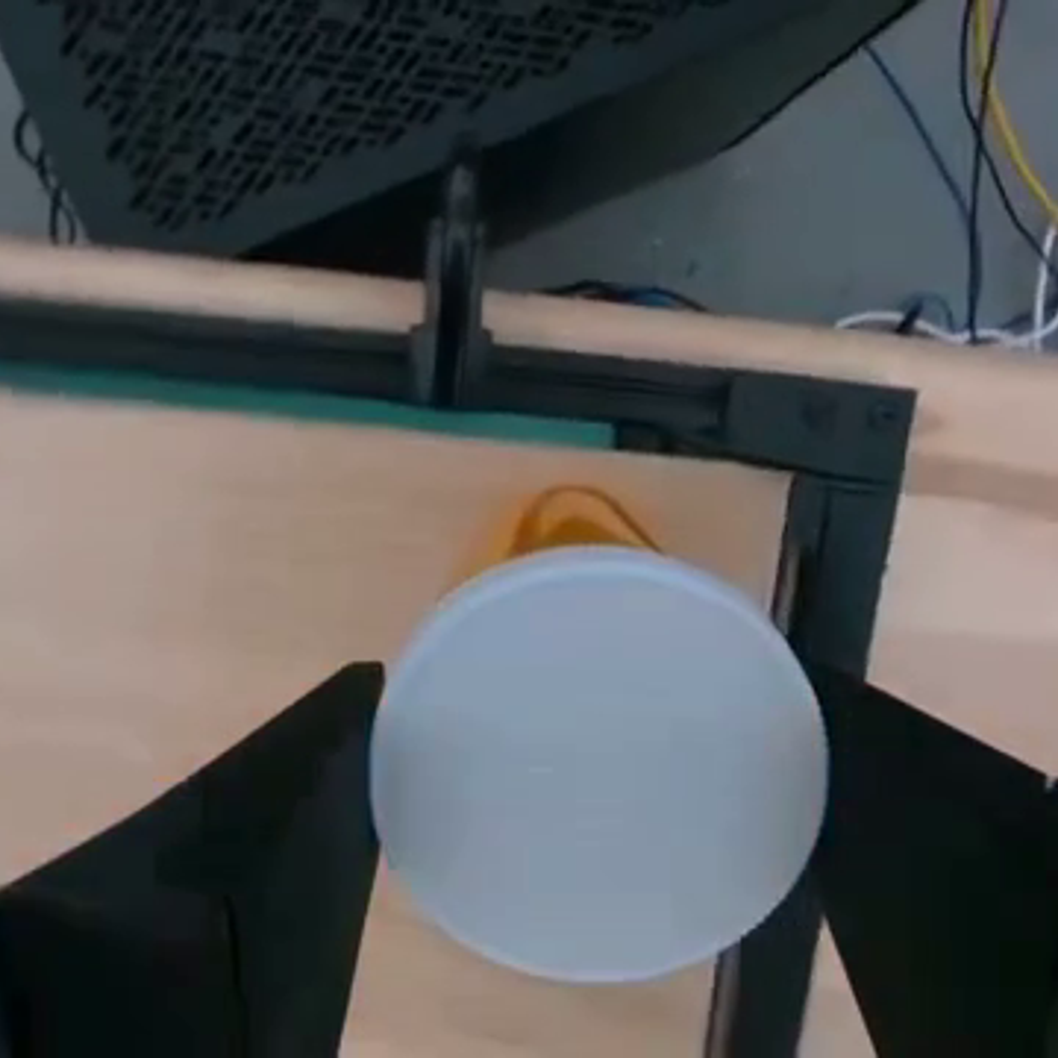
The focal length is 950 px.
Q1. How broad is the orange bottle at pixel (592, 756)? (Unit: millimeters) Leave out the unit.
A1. 45

